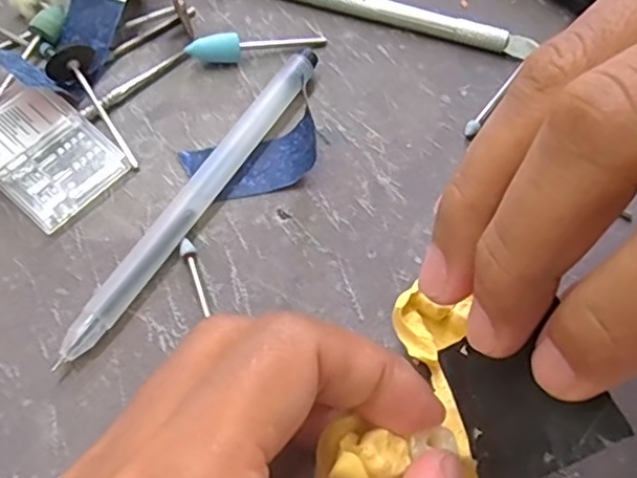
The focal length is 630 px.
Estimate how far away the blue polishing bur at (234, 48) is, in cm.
22.4
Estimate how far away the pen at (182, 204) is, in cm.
19.4
